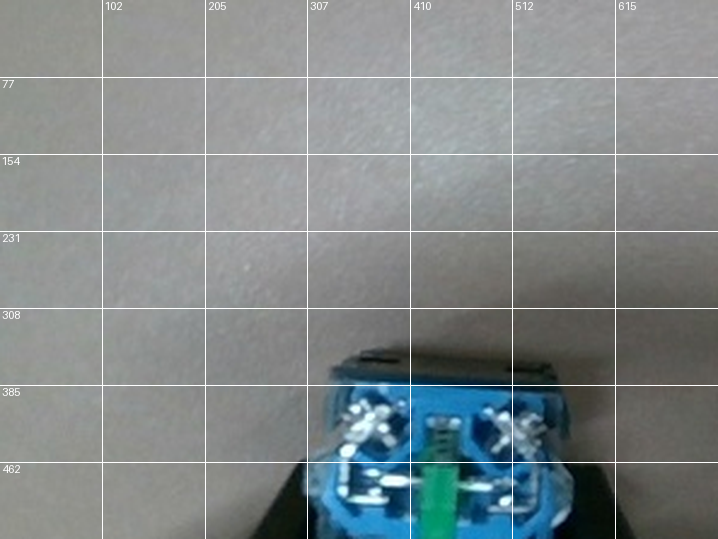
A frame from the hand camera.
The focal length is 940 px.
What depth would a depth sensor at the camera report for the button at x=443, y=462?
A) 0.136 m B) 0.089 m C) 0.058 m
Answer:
A)
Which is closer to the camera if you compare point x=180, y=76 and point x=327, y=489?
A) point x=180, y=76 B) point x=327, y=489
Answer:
B)
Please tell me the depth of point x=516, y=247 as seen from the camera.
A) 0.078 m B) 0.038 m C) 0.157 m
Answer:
C)
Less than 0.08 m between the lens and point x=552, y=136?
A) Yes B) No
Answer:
B)
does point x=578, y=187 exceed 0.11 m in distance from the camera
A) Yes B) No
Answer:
A)
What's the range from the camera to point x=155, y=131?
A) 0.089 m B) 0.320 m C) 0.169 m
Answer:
C)
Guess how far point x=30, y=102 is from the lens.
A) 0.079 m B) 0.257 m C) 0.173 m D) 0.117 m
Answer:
C)
